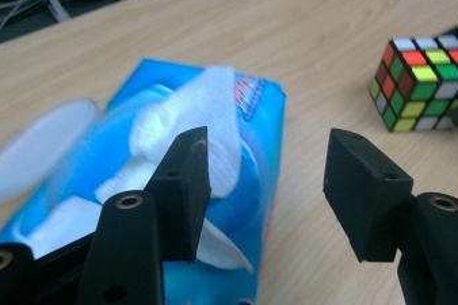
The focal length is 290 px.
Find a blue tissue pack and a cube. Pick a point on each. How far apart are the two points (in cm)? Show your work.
Blue tissue pack: at (202, 285), depth ~ 13.4 cm
Cube: at (431, 76), depth ~ 21.1 cm
Gap in the image plane ~ 19.2 cm
Depth gap = 21.1 - 13.4 = 7.7 cm
Total distance = sqrt(gap in the image plane**2 + depth gap**2) = sqrt(19.2**2 + 7.7**2) = 20.7 cm
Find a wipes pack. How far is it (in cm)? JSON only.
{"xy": [122, 159], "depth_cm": 15.7}
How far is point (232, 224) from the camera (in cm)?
14.8
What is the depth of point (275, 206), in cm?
21.3
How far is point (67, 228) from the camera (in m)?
0.112
